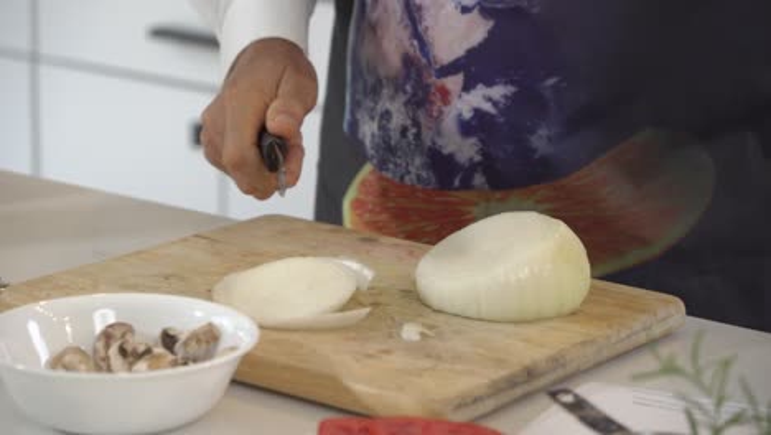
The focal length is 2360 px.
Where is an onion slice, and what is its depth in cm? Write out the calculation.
Position in the image: (297, 292)
Opposite edges: (213, 295), (366, 287)
Size in pixels = √((366 - 213)² + (295 - 287)²) = 153 px
Physical size ≈ 9.5 cm
Distance = focal length · physical size / size in pixels = 2360 · 9.5 / 153 = 146.5 cm
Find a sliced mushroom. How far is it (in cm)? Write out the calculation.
Position in the image: (109, 341)
Opposite edges: (96, 366), (124, 322)
Size in pixels = √((124 - 96)² + (366 - 322)²) = 52 px
Physical size ≈ 2.9 cm
Distance = focal length · physical size / size in pixels = 2360 · 2.9 / 52 = 131.6 cm
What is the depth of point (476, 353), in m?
1.408
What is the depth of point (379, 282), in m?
1.547
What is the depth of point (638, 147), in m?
1.749
